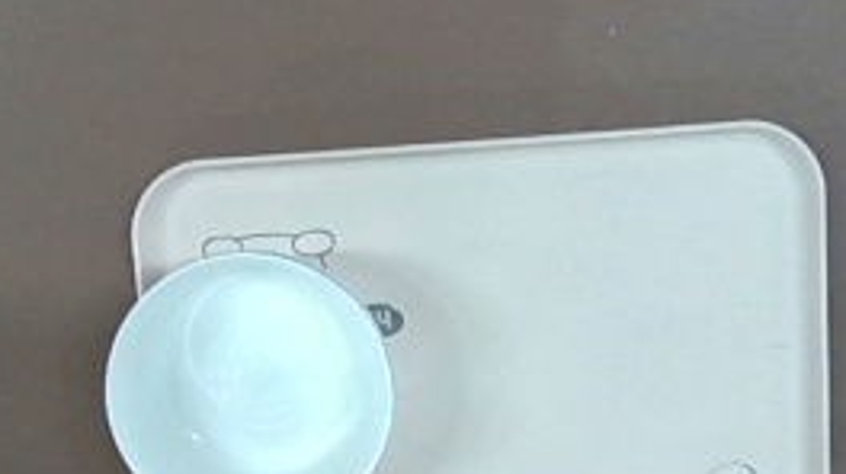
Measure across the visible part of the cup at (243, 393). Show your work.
Real size ≈ 11.9 cm
Edges: (107, 393), (392, 393)
Size in the image = 392 − 107 = 285 px
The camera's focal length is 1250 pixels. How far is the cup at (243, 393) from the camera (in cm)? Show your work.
Distance from the camera = focal length × real size / size in the image = 1250 × 11.9 / 285 = 52.2 cm
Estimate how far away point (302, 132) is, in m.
0.551
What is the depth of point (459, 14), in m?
0.541
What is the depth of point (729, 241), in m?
0.552
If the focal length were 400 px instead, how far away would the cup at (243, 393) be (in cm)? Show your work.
Distance from the camera = focal length × real size / size in the image = 400 × 11.9 / 285 = 16.7 cm
